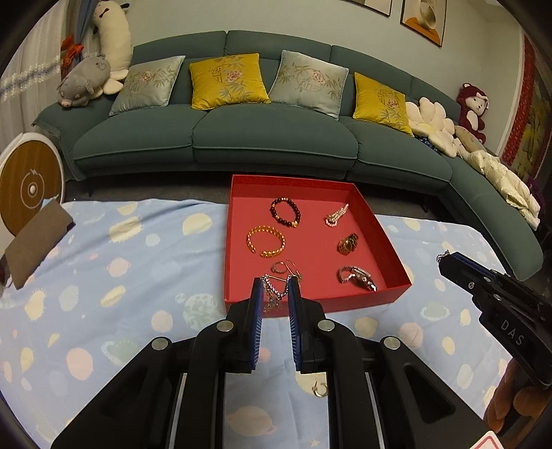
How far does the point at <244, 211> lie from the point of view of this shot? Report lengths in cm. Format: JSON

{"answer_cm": 37.1}

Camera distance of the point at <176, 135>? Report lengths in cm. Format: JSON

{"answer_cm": 73.7}

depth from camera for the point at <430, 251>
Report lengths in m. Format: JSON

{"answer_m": 0.366}

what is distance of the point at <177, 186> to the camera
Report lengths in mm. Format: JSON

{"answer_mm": 1049}

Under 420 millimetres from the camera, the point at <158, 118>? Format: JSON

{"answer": false}

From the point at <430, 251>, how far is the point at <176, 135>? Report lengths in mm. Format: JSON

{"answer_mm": 926}

